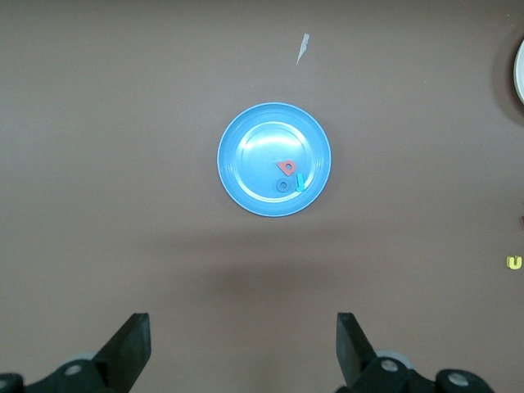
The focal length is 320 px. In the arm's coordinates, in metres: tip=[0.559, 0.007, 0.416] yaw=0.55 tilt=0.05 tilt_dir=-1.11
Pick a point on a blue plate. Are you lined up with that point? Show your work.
Blue plate: at (273, 159)
Where the gripper would land: (260, 203)
Offset right in the image ≈ 0.026 m
Offset up in the image ≈ 0.078 m
Image right, in the arm's axes = (cos(yaw), sin(yaw)) = (cos(0.55), sin(0.55)) = (0.853, 0.523)
Image up, in the arm's axes = (-sin(yaw), cos(yaw)) = (-0.523, 0.853)
Move = offset right * image right + offset up * image up = 0.026 * (0.853, 0.523) + 0.078 * (-0.523, 0.853) = (-0.019, 0.080) m
Target = tip + move = (0.559, 0.007) + (-0.019, 0.080) = (0.540, 0.087) m
Distance to move = sqrt((-0.019)^2 + 0.080^2) = 0.082 m
Lined up (within 0.02 m)? 0.082 >= 0.02, so no
